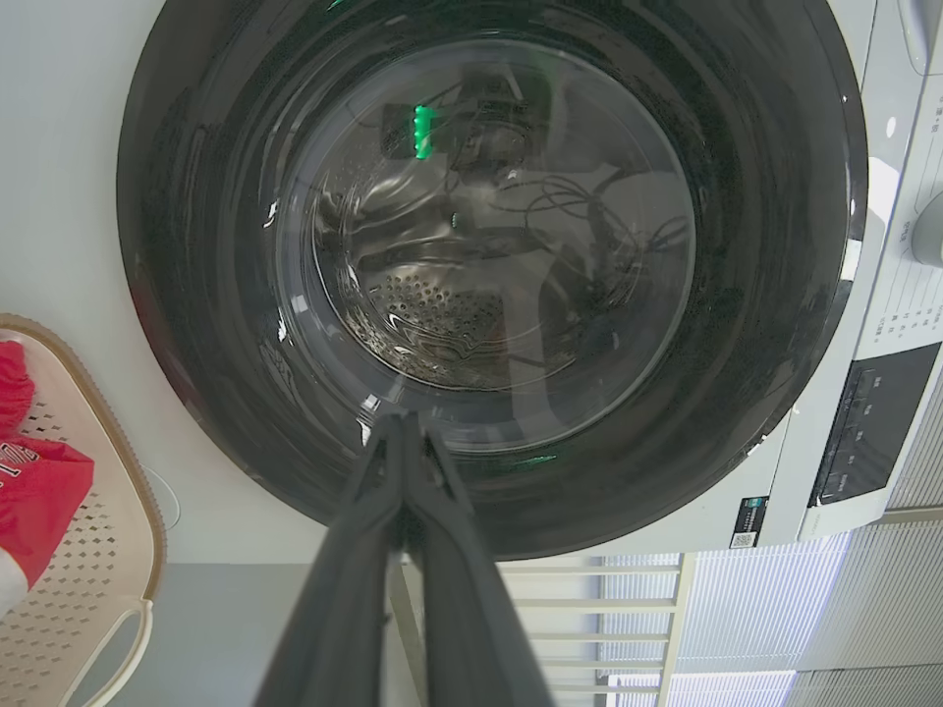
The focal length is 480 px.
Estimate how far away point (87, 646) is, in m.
0.369
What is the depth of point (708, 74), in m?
0.251
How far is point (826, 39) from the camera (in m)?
0.227
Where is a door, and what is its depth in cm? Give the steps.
Location: (184, 296)
Opposite edges: (129, 280), (851, 280)
Apparent size = 851 - 129 = 722 px
True size ≈ 44.9 cm
Depth = focal length * true size / apparent size = 480 * 44.9 / 722 = 29.9 cm
